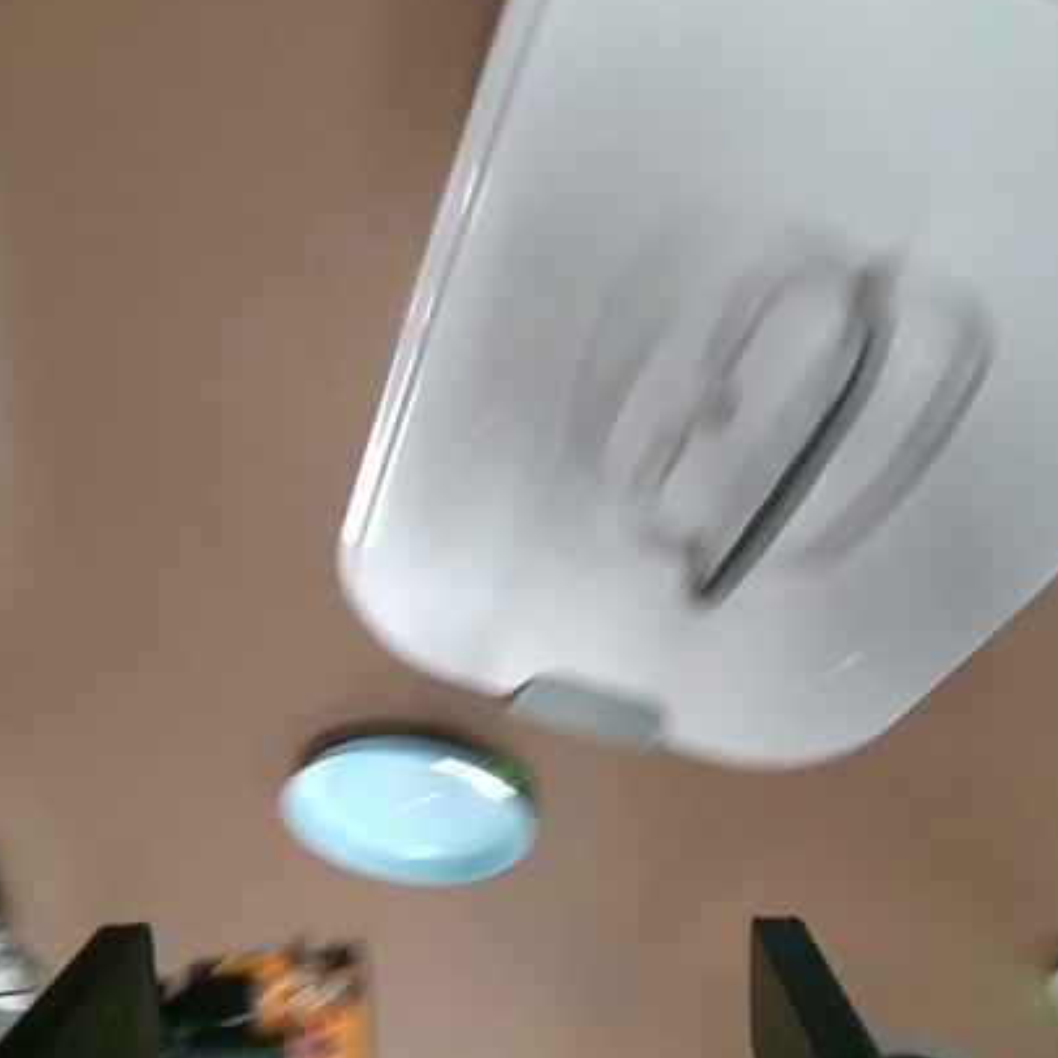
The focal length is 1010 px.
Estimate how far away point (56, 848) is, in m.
0.892
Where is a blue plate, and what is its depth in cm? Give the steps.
Location: (394, 809)
Opposite edges: (282, 810), (532, 810)
Size in the image = 532 − 282 = 250 px
True size ≈ 19.3 cm
Distance = focal length × true size / size in the image = 1010 × 19.3 / 250 = 78.0 cm
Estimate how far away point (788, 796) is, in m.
0.718
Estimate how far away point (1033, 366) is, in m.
0.292
